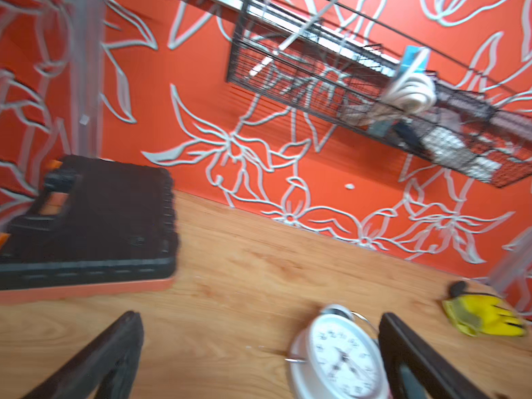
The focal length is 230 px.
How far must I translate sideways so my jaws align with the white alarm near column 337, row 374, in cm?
8.4cm right
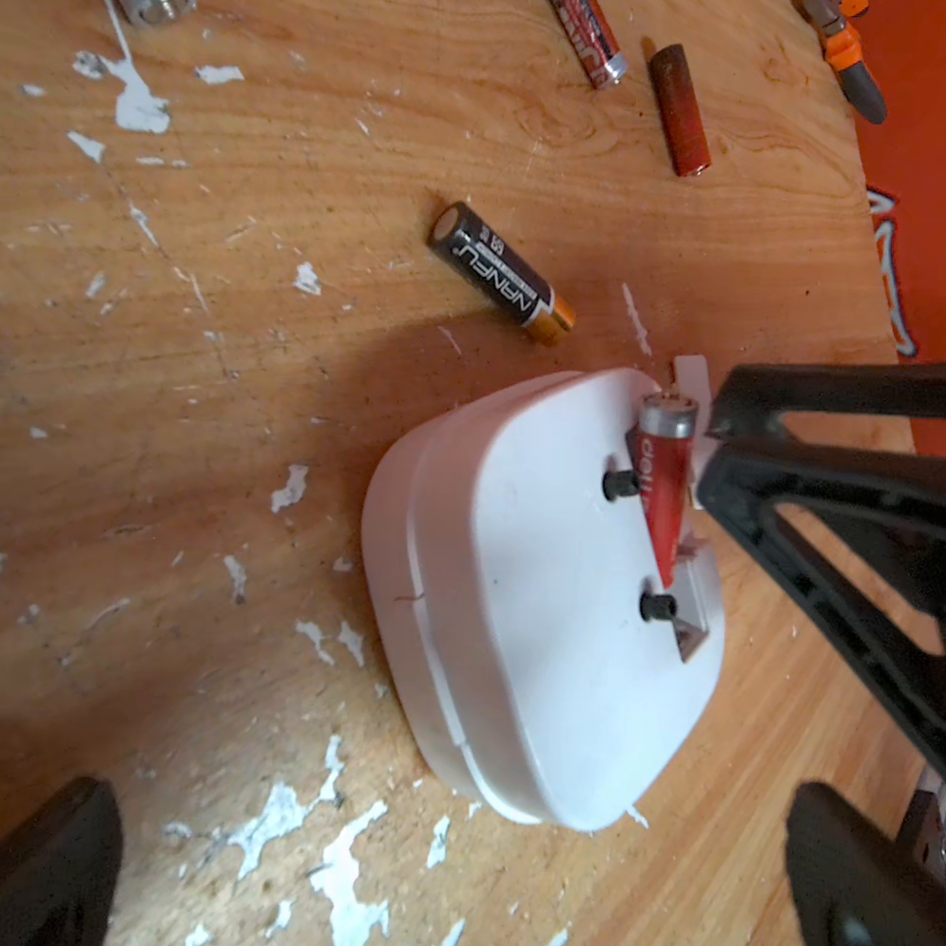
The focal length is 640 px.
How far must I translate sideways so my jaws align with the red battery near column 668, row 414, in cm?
4.9cm right
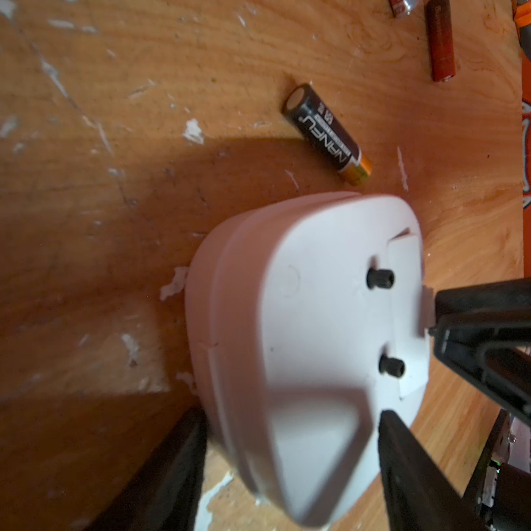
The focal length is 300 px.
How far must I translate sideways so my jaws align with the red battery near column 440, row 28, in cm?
10.0cm right
